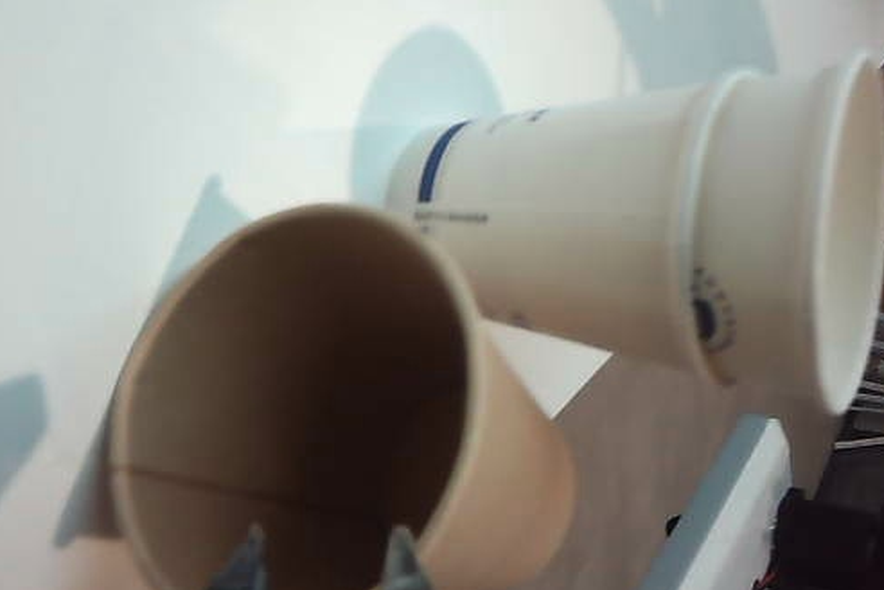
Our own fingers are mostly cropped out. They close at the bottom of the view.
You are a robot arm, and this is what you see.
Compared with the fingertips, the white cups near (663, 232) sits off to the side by 6.1 cm to the right.
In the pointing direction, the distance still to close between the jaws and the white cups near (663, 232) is 8.2 cm.
